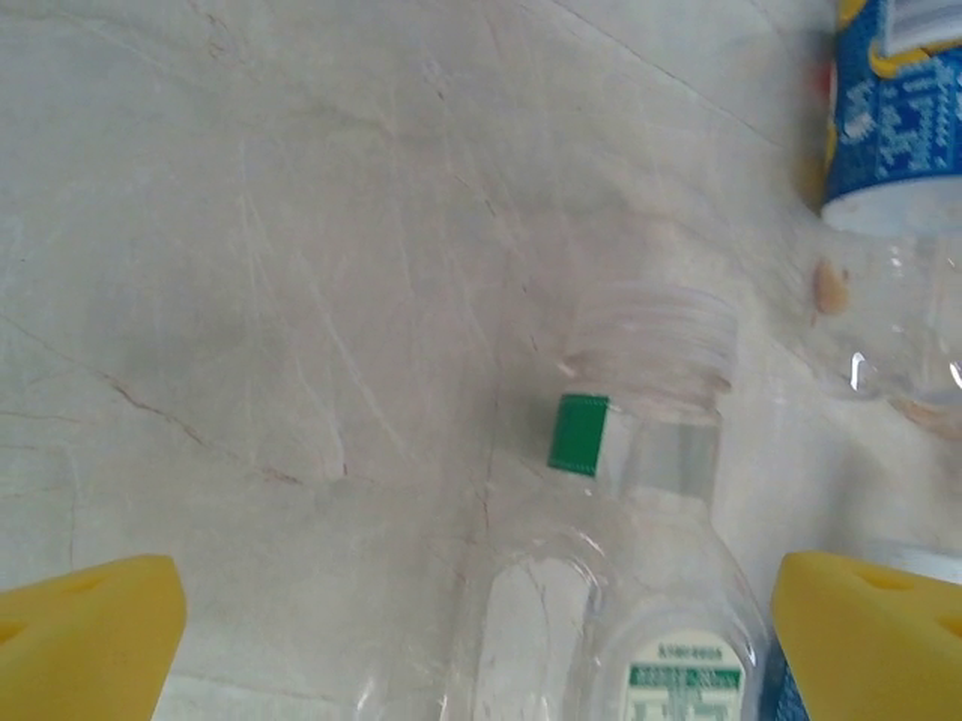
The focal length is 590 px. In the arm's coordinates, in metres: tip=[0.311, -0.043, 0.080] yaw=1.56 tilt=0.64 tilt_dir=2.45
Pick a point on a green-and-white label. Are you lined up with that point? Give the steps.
Green-and-white label: at (686, 676)
Going straight down, the gripper lands at: (370, 509)
Offset right in the picture ≈ 0.066 m
Offset up in the picture ≈ -0.038 m
Picture right, in the arm's axes = (cos(yaw), sin(yaw)) = (cos(1.56), sin(1.56)) = (0.011, 1.000)
Picture up, in the arm's axes = (-sin(yaw), cos(yaw)) = (-1.000, 0.011)
Move = offset right × picture right + offset up × picture up = 0.066 × (0.011, 1.000) + (-0.038) × (-1.000, 0.011) = (0.039, 0.066) m
Target = tip + move = (0.311, -0.043) + (0.039, 0.066) = (0.350, 0.023) m
Distance to move = √(0.039² + 0.066²) = 0.077 m
Lined up (within 0.02 m)? 0.077 ≥ 0.02, so no
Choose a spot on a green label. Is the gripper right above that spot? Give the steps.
Green label: at (579, 424)
Going straight down, the gripper lands at: (370, 509)
Offset right in the picture ≈ 0.053 m
Offset up in the picture ≈ 0.021 m
Picture right, in the arm's axes = (cos(yaw), sin(yaw)) = (cos(1.56), sin(1.56)) = (0.011, 1.000)
Picture up, in the arm's axes = (-sin(yaw), cos(yaw)) = (-1.000, 0.011)
Move = offset right × picture right + offset up × picture up = 0.053 × (0.011, 1.000) + 0.021 × (-1.000, 0.011) = (-0.020, 0.053) m
Target = tip + move = (0.311, -0.043) + (-0.020, 0.053) = (0.291, 0.010) m
Distance to move = √((-0.020)² + 0.053²) = 0.057 m
Lined up (within 0.02 m)? 0.057 ≥ 0.02, so no
